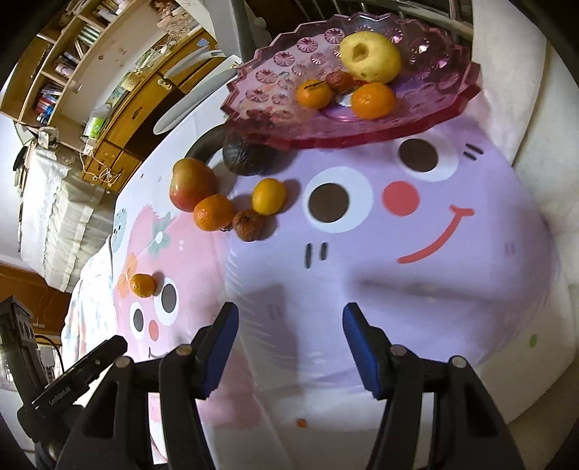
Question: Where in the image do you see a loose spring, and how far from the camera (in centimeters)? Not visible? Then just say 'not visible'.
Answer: not visible

Question: I need to know: is the point at (423, 330) nearer the camera than the point at (221, 170) is? True or false?
Answer: true

